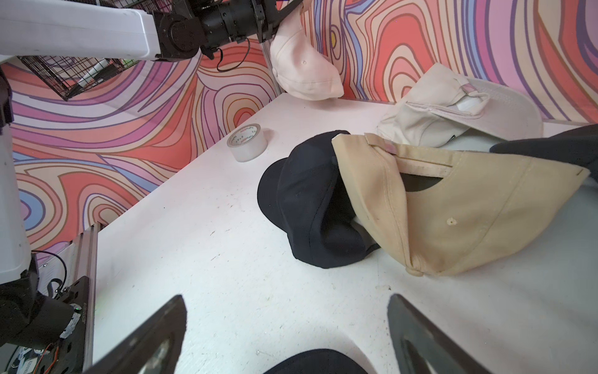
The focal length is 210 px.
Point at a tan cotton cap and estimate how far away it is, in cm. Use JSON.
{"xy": [451, 226], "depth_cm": 22.6}
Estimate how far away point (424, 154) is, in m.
0.28
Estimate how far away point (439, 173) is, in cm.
26.5
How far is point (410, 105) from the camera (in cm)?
30.7
